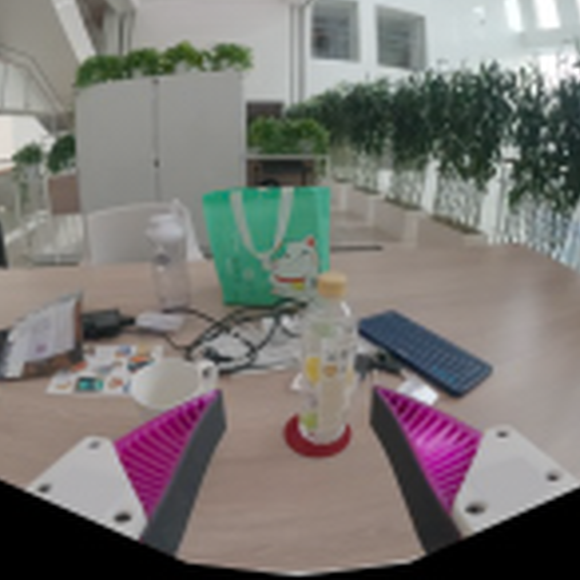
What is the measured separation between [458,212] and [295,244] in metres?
2.837

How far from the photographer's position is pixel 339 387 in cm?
37.7

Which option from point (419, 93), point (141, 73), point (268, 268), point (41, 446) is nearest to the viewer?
point (41, 446)

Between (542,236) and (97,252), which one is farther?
(542,236)

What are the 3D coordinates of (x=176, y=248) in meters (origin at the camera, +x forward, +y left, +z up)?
(0.679, 0.231, 0.082)

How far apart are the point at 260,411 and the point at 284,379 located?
81 mm

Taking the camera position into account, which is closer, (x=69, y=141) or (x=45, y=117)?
(x=69, y=141)

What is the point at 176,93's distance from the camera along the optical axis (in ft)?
8.209

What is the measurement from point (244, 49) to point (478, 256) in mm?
2715

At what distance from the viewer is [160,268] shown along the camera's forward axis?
68.9 centimetres

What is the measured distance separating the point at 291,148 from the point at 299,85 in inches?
174.06

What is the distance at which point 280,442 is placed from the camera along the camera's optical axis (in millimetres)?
419

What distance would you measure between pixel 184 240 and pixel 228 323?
19.5 centimetres

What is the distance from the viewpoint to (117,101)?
2407 millimetres

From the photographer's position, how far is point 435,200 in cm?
323.2

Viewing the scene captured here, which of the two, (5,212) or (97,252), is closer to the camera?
(97,252)

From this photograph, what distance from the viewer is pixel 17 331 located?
59.1cm

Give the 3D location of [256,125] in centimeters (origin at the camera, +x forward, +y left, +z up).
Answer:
(279.0, 30.3, 143.2)

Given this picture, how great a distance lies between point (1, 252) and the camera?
124.7 centimetres

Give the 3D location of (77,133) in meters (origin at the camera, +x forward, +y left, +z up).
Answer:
(2.427, 1.913, 1.345)

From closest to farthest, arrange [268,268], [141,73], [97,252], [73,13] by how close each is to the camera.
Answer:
[268,268]
[97,252]
[141,73]
[73,13]

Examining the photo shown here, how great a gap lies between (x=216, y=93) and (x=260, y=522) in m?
3.019

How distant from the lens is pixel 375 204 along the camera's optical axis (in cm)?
392.8
